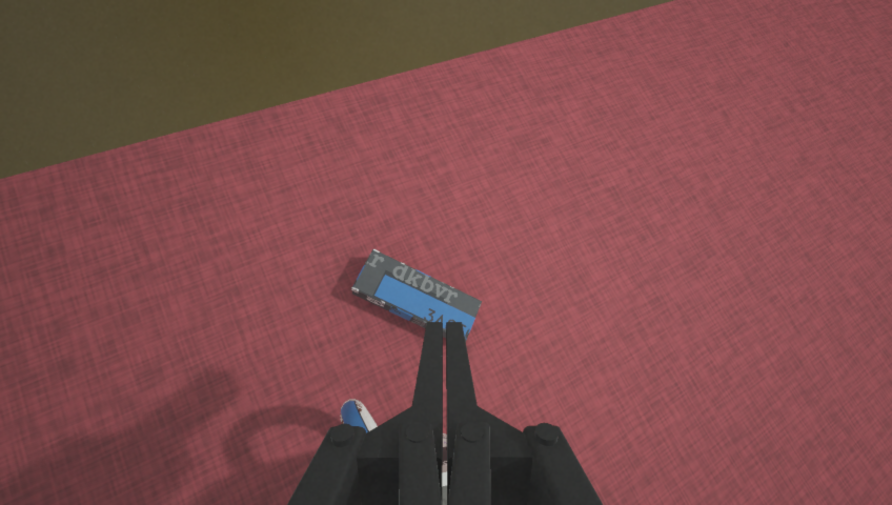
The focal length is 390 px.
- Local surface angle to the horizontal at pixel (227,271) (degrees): 0°
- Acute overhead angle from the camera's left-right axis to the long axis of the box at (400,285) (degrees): 24°
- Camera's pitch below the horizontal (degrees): 69°
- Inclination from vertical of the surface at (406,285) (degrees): 90°
